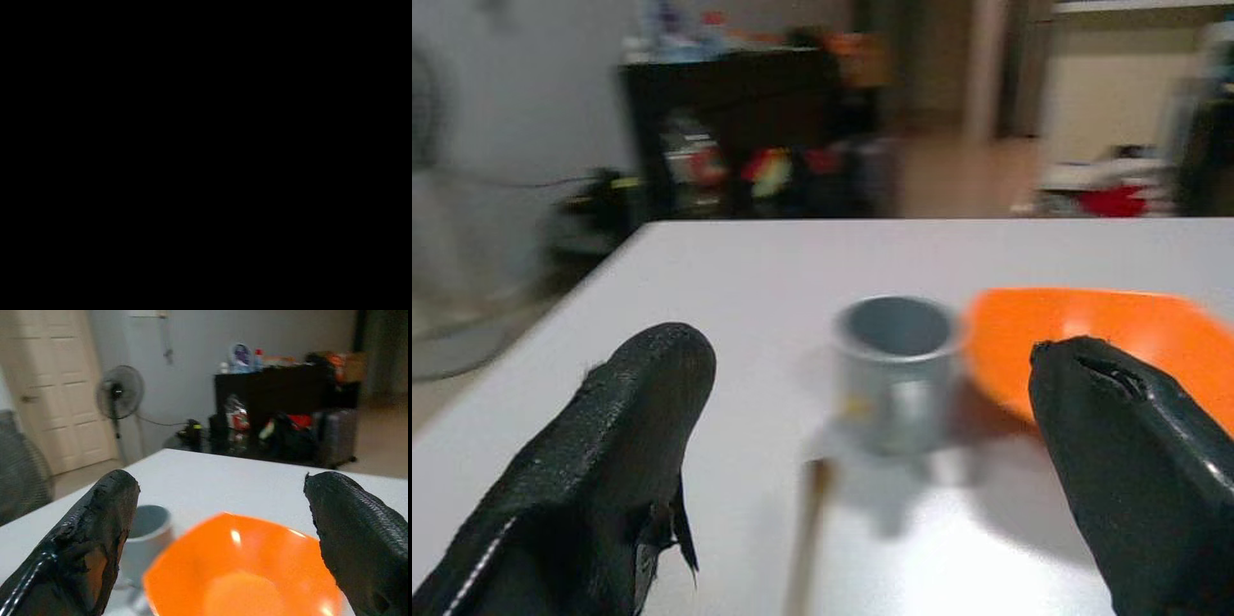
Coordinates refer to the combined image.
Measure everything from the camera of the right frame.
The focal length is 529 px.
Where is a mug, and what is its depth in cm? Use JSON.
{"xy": [899, 367], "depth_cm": 37.0}
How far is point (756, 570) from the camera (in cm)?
33.1
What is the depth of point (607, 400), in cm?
7.0
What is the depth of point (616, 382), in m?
0.073
